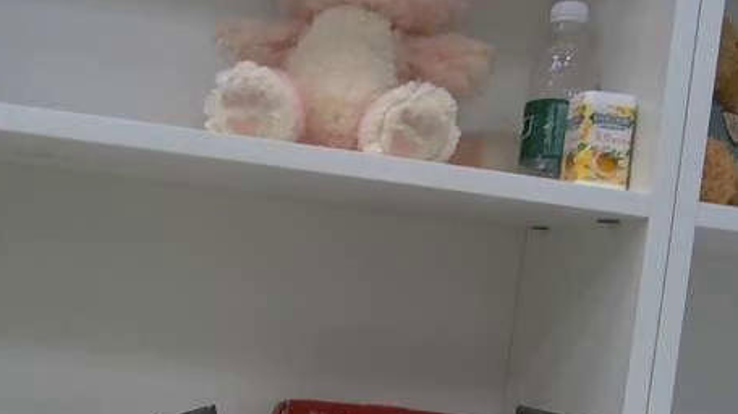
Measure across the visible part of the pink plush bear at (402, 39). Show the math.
Physical size ≈ 20.0 cm
Endpoints: (271, 21), (489, 51)
Apparent size = √((489 − 271)² + (51 − 21)²) = 220 px
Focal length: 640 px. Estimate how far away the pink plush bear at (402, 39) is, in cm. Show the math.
Depth = focal length × physical size / apparent size = 640 × 20.0 / 220 = 58.2 cm
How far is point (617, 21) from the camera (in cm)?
54.9
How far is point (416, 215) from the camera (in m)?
0.677
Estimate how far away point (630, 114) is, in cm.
49.5
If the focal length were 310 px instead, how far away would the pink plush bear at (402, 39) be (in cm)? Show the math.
Depth = focal length × physical size / apparent size = 310 × 20.0 / 220 = 28.2 cm
